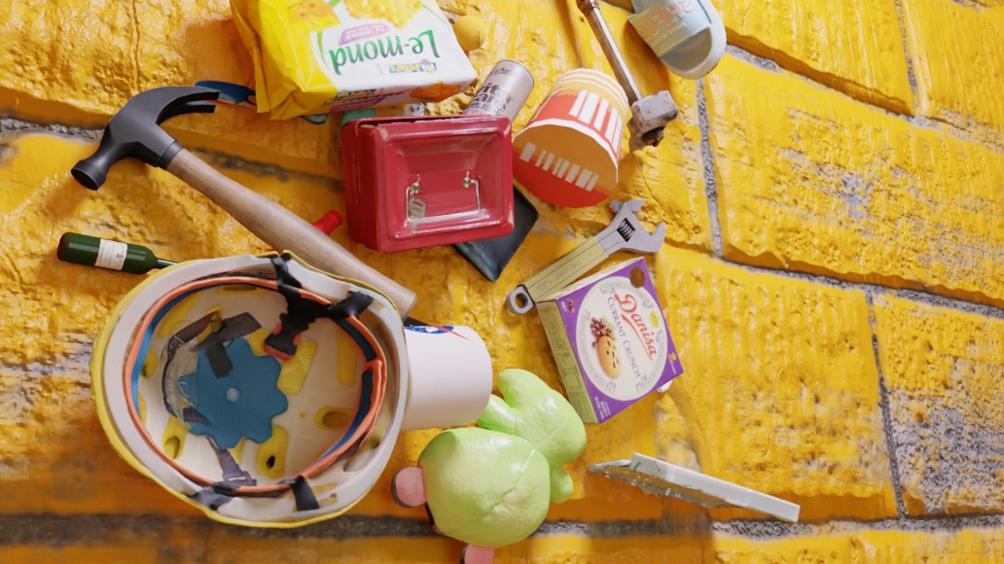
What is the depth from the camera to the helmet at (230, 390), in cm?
72.5
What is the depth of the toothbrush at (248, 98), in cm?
86.7
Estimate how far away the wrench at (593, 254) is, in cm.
104.6
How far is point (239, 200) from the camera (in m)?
0.778
